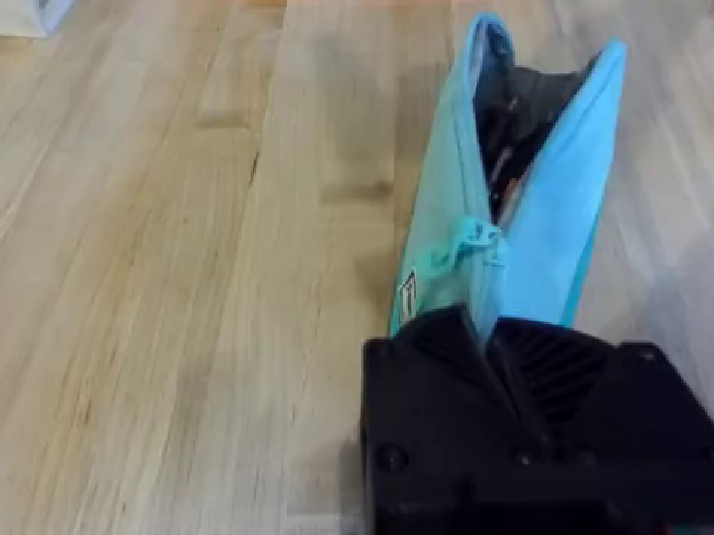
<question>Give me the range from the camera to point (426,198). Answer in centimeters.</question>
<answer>Its depth is about 22.4 cm.</answer>
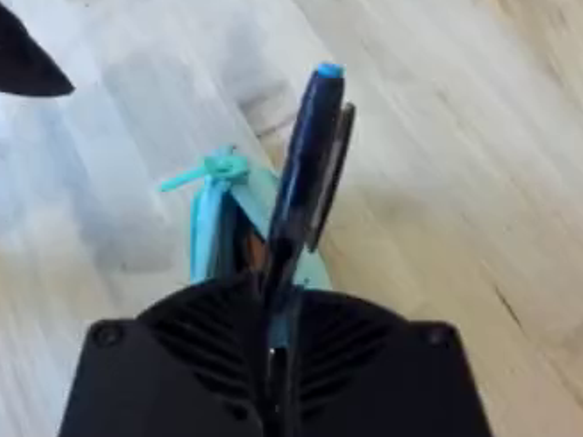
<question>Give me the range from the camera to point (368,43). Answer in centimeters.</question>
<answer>Its depth is about 55.7 cm.</answer>
